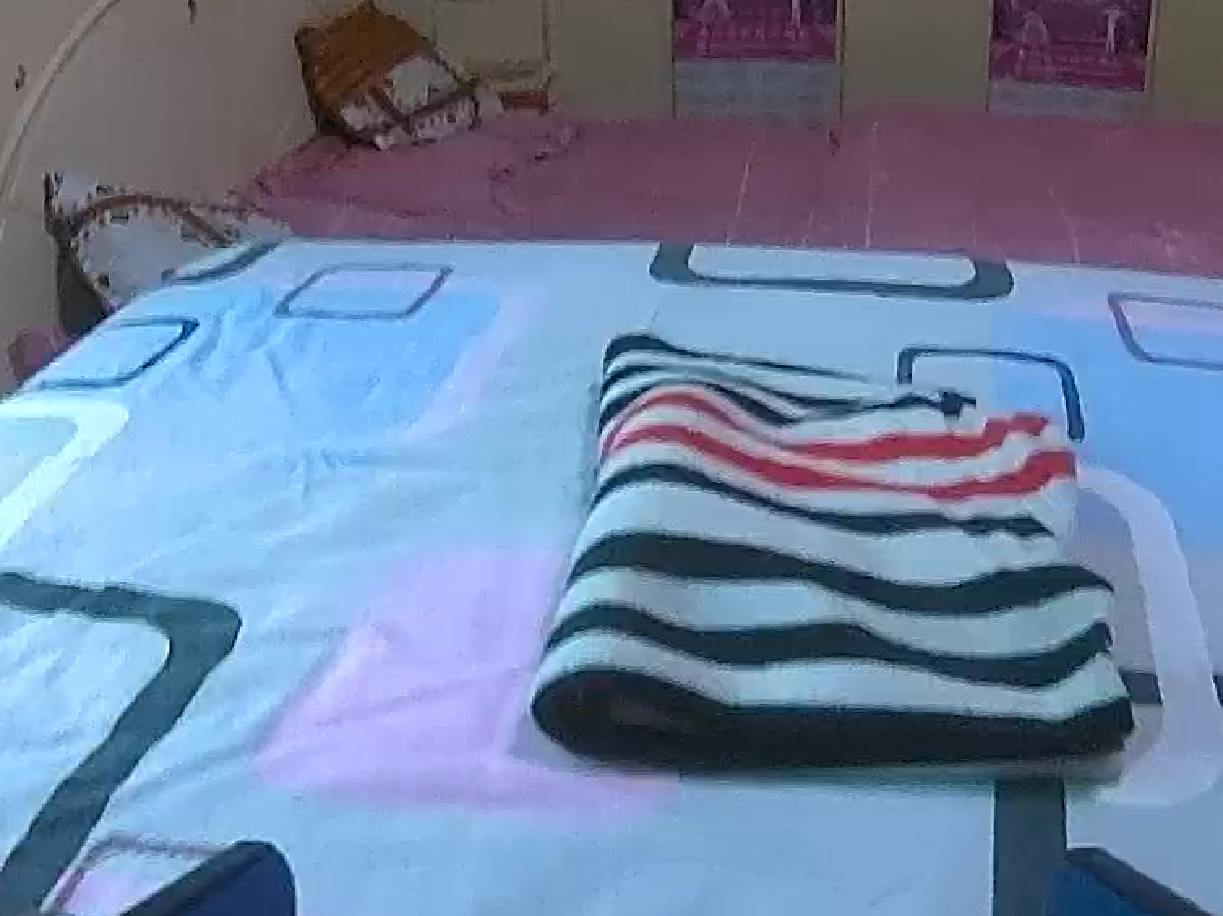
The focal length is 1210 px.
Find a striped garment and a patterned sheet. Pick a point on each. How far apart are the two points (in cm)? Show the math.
Striped garment: at (836, 574), depth ≈ 44.3 cm
Patterned sheet: at (216, 508), depth ≈ 56.4 cm
Offset in the image plane ≈ 28.6 cm
Depth offset = 56.4 − 44.3 = 12.1 cm
Total distance = √(offset in the image plane² + depth offset²) = √(28.6² + 12.1²) = 31.1 cm
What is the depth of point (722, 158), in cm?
202.0
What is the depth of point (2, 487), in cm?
57.7
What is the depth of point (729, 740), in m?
0.409
